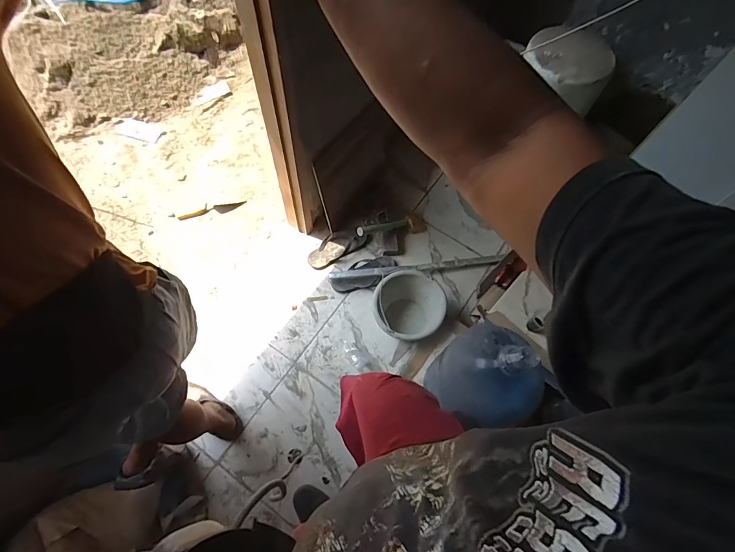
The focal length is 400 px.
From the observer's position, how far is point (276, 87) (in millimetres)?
1059

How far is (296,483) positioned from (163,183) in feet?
5.107

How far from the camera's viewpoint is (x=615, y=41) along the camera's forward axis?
189.6cm

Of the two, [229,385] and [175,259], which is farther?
[175,259]

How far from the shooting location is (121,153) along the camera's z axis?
2.068 m

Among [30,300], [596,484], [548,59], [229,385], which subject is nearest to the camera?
[596,484]

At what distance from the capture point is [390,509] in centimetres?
30.6

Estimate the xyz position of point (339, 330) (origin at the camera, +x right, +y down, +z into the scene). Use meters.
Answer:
(-0.112, 0.214, 1.559)

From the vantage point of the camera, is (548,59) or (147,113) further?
(147,113)

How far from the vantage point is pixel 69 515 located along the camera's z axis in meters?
1.092

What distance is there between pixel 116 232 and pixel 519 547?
202.2 centimetres

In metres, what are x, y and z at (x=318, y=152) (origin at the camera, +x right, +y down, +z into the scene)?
(-0.188, -0.468, 1.513)

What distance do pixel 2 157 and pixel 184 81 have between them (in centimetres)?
226.8

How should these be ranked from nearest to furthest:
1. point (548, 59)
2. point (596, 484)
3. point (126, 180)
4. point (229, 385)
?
point (596, 484)
point (229, 385)
point (548, 59)
point (126, 180)

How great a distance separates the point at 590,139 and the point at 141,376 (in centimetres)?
68.1

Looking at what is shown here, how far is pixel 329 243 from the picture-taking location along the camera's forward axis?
171.3cm

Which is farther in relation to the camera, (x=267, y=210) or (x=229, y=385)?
(x=267, y=210)

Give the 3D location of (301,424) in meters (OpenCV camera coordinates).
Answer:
(-0.233, 0.521, 1.401)

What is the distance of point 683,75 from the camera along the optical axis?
73.40 inches

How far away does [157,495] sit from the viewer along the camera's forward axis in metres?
1.208

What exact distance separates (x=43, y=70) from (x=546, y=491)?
9.166 feet

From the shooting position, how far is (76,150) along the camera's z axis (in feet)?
6.603

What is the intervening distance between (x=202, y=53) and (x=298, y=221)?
1431mm
